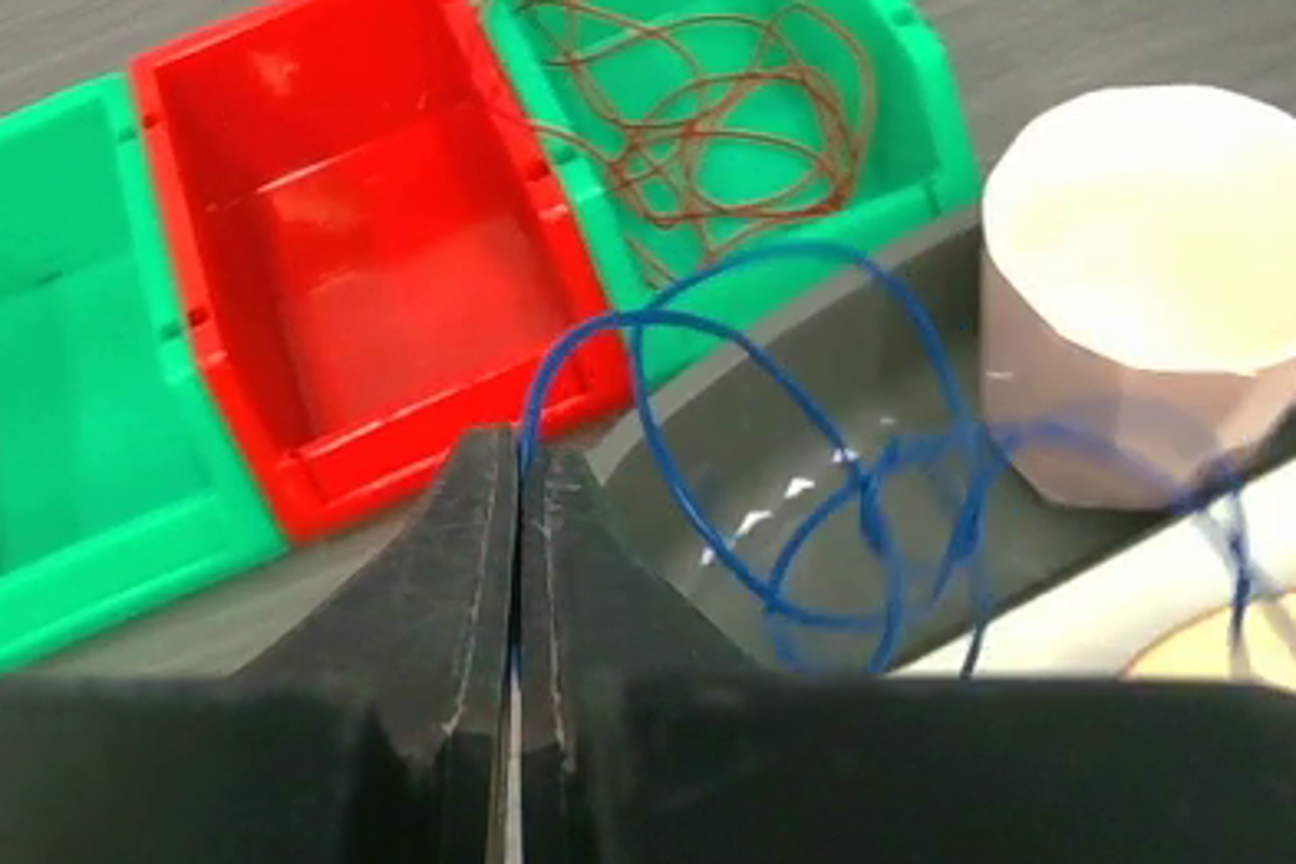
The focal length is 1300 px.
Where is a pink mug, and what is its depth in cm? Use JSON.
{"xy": [1185, 248], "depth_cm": 29.2}
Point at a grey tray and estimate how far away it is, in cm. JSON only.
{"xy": [753, 460], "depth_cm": 39.4}
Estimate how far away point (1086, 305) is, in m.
0.290
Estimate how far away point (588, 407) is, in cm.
40.4
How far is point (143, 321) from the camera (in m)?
0.495
